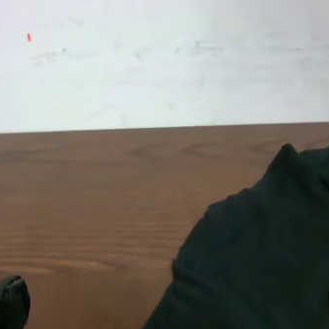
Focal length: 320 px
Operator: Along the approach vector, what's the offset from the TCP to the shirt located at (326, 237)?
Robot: 0.22 meters along the approach axis.
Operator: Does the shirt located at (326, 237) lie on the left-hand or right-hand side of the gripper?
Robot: Looks like right.
